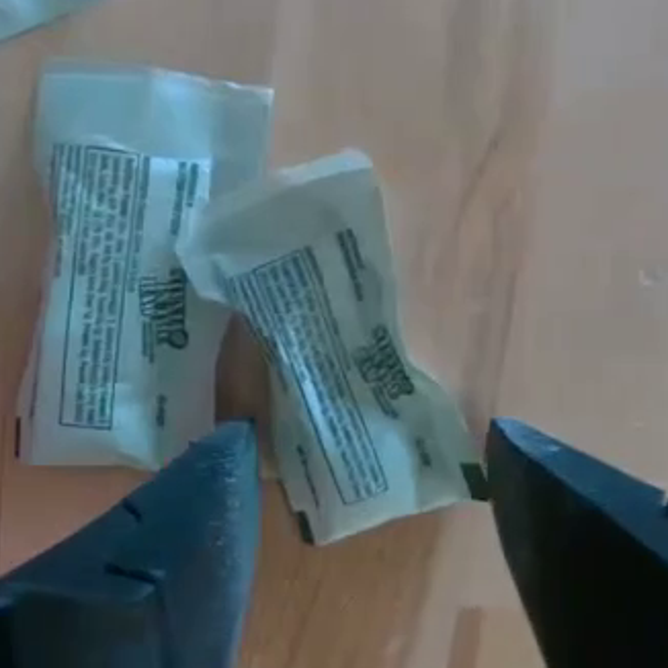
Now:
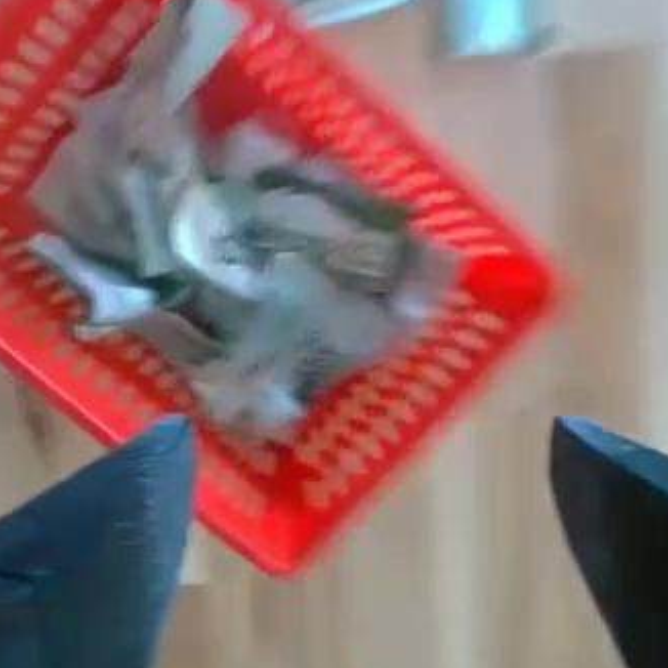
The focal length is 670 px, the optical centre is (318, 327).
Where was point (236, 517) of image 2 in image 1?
out of view
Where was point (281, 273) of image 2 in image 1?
out of view
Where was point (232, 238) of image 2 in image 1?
out of view
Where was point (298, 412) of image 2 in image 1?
out of view
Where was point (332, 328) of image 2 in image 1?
out of view
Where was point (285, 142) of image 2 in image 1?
out of view
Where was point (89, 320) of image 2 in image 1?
out of view
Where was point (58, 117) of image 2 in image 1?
out of view
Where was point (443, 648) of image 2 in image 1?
out of view
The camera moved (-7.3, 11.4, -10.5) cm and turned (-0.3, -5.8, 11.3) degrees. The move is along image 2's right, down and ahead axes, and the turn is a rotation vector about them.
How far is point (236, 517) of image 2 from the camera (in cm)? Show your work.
Match in image 1: out of view, so can't triangulate
Depth by eye ≈ 19.1 cm
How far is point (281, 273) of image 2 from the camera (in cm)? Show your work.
Match in image 1: out of view, so can't triangulate
Depth by eye ≈ 20.5 cm
